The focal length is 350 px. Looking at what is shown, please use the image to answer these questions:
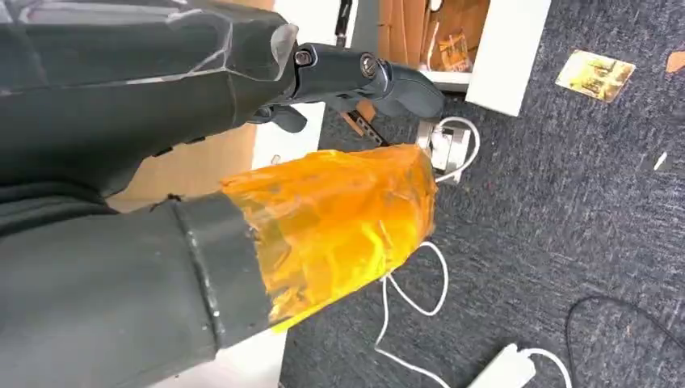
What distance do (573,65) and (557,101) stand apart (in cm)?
5.6

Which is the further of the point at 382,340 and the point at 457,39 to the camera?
the point at 382,340

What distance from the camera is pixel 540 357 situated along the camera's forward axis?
0.56 meters

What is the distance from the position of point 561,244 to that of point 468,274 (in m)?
0.17

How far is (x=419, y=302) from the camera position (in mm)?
731

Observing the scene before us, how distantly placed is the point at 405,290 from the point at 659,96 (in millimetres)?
538

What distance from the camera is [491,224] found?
62.1cm

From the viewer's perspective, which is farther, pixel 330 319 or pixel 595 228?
pixel 330 319

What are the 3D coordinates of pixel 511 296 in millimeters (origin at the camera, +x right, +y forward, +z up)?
(284, 598, -174)

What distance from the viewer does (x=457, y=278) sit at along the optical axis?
668 mm

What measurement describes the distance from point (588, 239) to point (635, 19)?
312mm

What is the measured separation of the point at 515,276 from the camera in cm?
59.2

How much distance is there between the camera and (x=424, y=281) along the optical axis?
72.2 cm

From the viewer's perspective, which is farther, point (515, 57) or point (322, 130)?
point (322, 130)

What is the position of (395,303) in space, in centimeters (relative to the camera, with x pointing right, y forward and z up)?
(10.6, 77.5, -24.1)

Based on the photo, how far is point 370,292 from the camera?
83.0 cm

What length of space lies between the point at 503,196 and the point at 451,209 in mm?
106

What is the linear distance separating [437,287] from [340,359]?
1.246 feet

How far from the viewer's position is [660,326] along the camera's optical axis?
0.46m

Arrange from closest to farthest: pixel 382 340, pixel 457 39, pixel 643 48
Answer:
pixel 643 48, pixel 457 39, pixel 382 340

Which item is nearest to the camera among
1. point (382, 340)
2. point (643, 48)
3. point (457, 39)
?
point (643, 48)

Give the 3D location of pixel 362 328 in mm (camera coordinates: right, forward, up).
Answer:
(34, 847, -325)

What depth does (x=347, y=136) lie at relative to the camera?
891 millimetres
